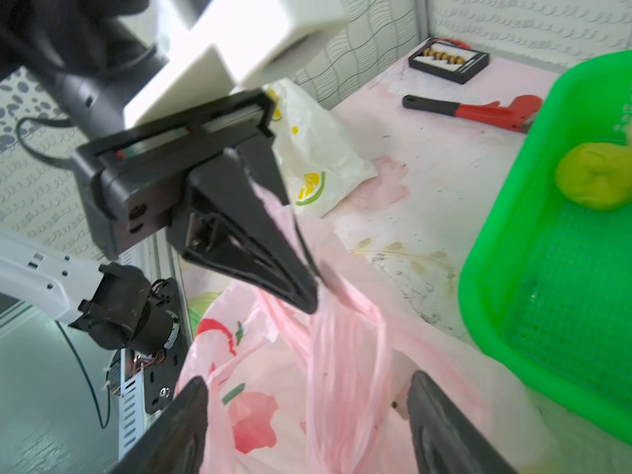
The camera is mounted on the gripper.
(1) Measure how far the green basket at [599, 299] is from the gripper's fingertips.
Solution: 35.2 cm
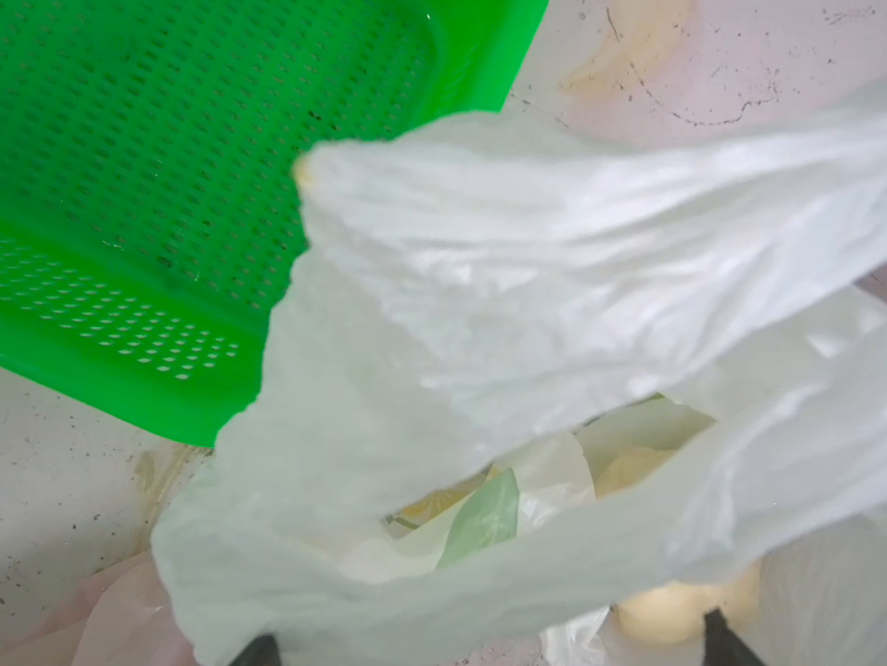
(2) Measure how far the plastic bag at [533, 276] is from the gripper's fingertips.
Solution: 6.8 cm
